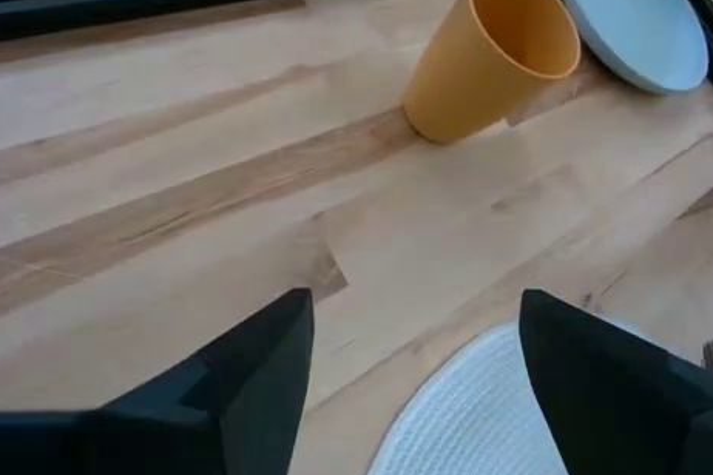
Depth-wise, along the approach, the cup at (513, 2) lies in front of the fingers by 241 mm.
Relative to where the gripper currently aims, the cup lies 77 mm right and 78 mm up.
